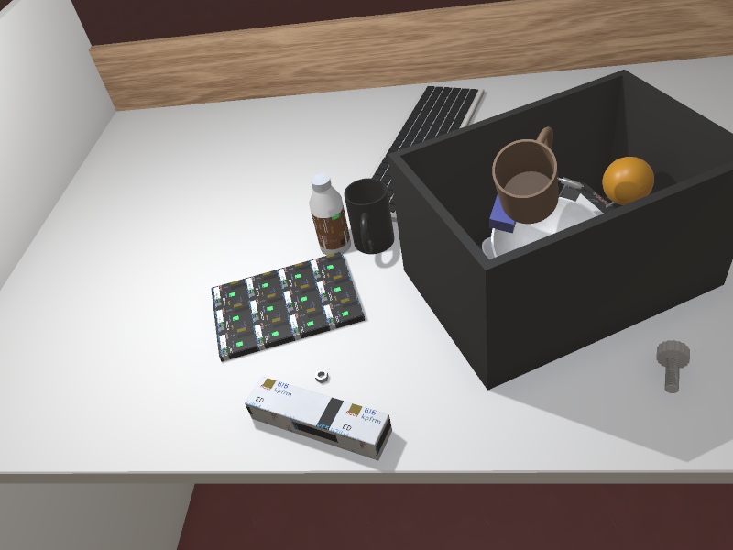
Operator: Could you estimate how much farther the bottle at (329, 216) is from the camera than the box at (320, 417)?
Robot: 8.2 in
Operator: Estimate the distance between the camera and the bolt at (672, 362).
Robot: 32.0 in
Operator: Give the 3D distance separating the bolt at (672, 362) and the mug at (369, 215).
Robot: 18.6 in
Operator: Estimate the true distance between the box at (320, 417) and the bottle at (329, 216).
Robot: 13.4 in
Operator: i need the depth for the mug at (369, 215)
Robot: 40.0 in
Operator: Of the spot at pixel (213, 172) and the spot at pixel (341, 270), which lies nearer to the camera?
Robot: The spot at pixel (341, 270)
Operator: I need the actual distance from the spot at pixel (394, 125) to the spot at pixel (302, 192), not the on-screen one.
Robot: 10.4 in
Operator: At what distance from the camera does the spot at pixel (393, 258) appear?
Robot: 41.6 in
